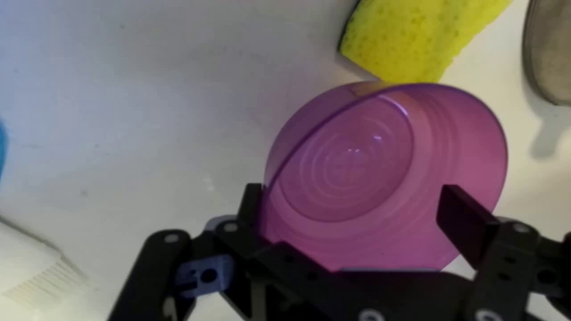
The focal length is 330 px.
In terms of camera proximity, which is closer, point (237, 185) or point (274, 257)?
point (274, 257)

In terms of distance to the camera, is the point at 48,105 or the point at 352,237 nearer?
the point at 48,105

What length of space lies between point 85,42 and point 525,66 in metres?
0.285

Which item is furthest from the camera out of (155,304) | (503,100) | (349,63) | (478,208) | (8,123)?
(503,100)

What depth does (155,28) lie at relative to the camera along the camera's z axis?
5.95 inches

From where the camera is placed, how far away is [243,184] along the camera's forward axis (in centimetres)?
21.2

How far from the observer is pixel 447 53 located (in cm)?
19.0

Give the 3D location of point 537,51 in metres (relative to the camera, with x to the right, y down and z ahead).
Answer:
(0.175, -0.078, 0.230)

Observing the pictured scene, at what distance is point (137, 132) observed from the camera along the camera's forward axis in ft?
0.566

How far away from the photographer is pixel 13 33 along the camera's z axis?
0.135 m

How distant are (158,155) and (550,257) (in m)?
0.180

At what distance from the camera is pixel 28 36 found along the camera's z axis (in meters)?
0.137

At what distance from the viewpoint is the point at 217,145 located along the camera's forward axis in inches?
7.54

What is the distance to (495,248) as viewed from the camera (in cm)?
9.6

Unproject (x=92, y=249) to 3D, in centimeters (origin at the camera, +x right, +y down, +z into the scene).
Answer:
(-11.8, 5.4, 19.9)

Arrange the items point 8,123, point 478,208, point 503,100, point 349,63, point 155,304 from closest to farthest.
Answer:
point 155,304
point 478,208
point 8,123
point 349,63
point 503,100

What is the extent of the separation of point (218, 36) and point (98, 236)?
0.137 meters

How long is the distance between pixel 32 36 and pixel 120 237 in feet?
0.385

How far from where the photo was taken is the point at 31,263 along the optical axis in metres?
0.184

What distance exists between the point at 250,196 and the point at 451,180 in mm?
124

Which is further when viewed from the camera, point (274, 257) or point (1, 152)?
point (1, 152)

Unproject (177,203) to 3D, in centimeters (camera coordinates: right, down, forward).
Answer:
(-6.8, 2.6, 20.3)

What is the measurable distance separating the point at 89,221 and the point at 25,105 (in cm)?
7.2
